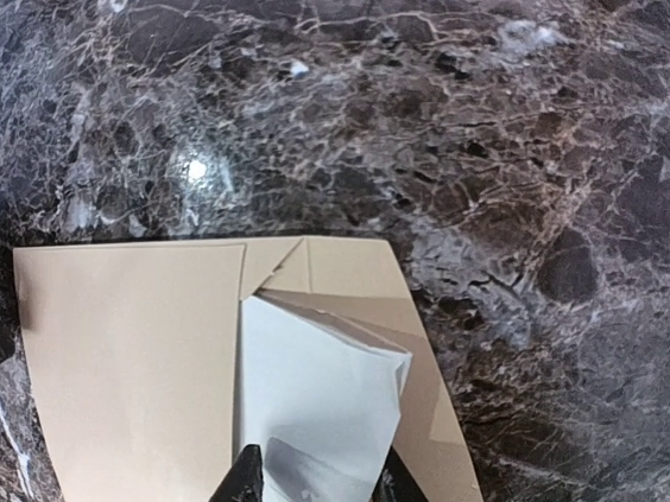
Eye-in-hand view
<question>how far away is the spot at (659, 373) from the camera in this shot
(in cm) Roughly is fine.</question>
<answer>It's 8 centimeters away.</answer>
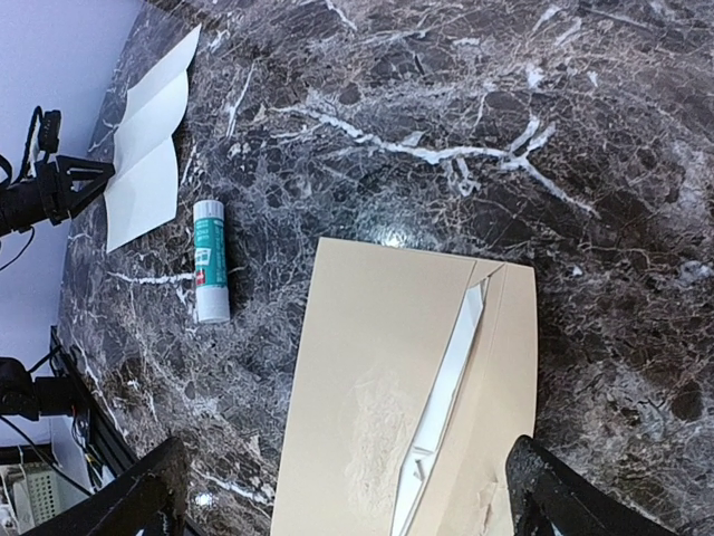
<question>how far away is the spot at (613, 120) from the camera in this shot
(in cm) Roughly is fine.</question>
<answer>It's 14 centimeters away.</answer>
